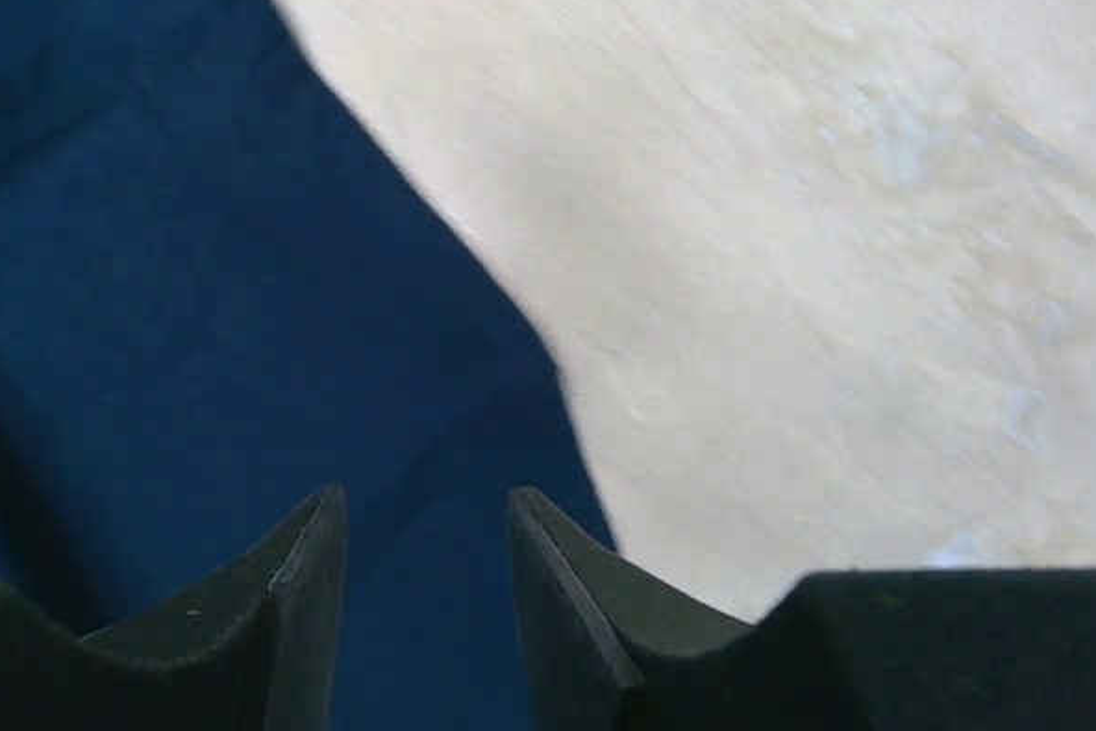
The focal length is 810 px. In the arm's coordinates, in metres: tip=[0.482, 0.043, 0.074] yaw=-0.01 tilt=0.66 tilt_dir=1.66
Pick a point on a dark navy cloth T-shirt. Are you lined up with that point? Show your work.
Dark navy cloth T-shirt: at (67, 304)
Spot straight below the gripper: (445, 417)
Offset right in the picture ≈ -0.099 m
Offset up in the picture ≈ 0.029 m
Picture right, in the arm's axes = (cos(yaw), sin(yaw)) = (cos(-0.01), sin(-0.01)) = (1.000, -0.010)
Picture up, in the arm's axes = (-sin(yaw), cos(yaw)) = (0.010, 1.000)
Move = offset right × picture right + offset up × picture up = -0.099 × (1.000, -0.010) + 0.029 × (0.010, 1.000) = (-0.099, 0.030) m
Target = tip + move = (0.482, 0.043) + (-0.099, 0.030) = (0.383, 0.073) m
Distance to move = √((-0.099)² + 0.030²) = 0.103 m
Lined up (within 0.02 m)? 0.103 ≥ 0.02, so no
